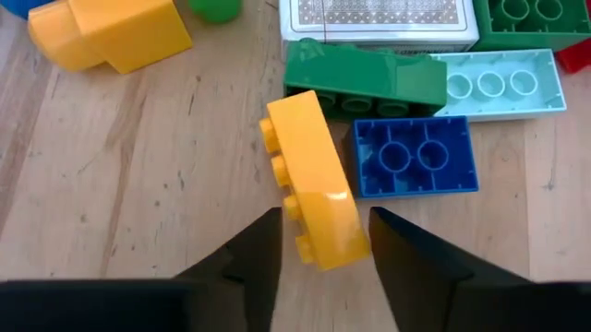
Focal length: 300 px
more remote of the yellow brick @ [309, 180] and the point at [283, 60] ... The point at [283, 60].
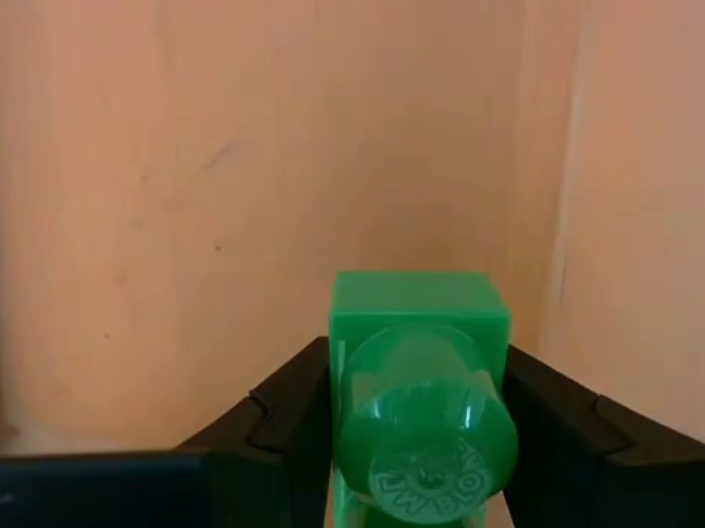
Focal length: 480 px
more remote of the green brick @ [420, 396] and the point at [260, 360] ... The point at [260, 360].
